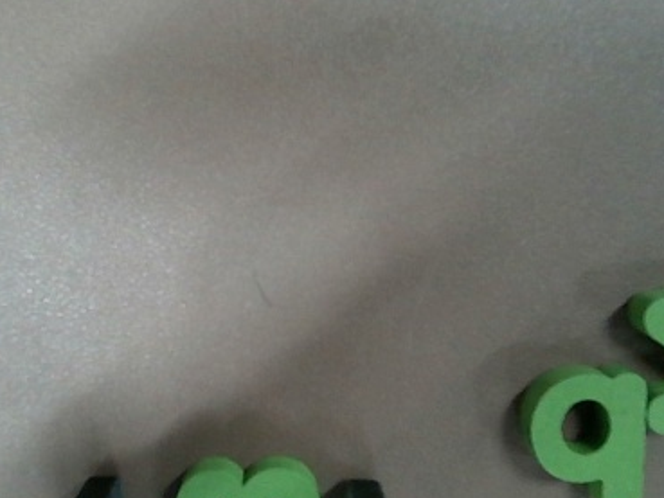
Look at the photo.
what depth is the spot at pixel (90, 293) at
Tell me briefly.

Around 5.7 inches.

Estimate how far from the lens the spot at pixel (432, 103) is. Tell me briefly.

I'd say 5.7 inches.

i need the depth for the spot at pixel (411, 423)
Tell me briefly.

Roughly 6.0 inches.

Estimate the camera's range to the spot at pixel (265, 344). Tell me briefly.

Around 5.8 inches.

